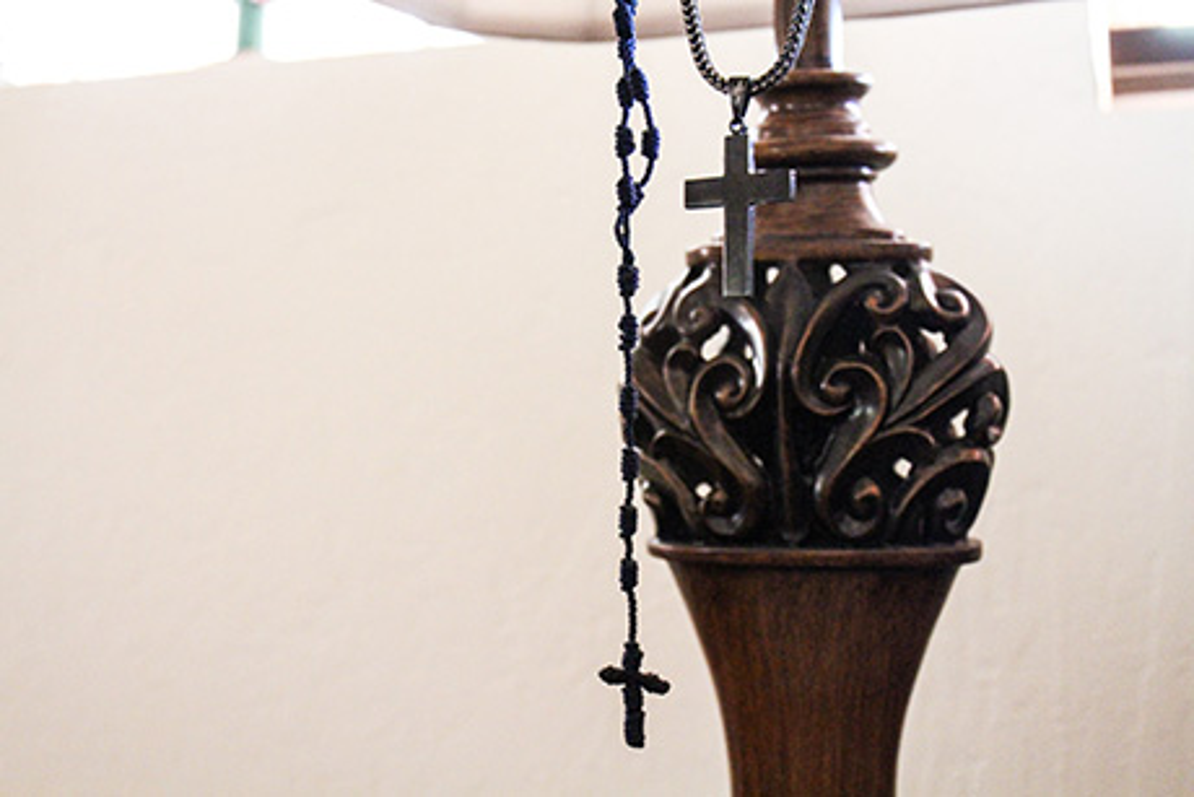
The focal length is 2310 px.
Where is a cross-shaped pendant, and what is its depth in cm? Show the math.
Position in the image: (741, 208)
Endpoints: (733, 294), (743, 131)
Apparent size = sqrt((743 - 733)**2 + (294 - 131)**2) = 163 px
True size ~ 5.0 cm
Depth = focal length * true size / apparent size = 2310 * 5.0 / 163 = 70.9 cm
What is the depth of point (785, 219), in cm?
72.9
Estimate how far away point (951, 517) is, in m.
0.701
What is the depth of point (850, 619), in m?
0.697
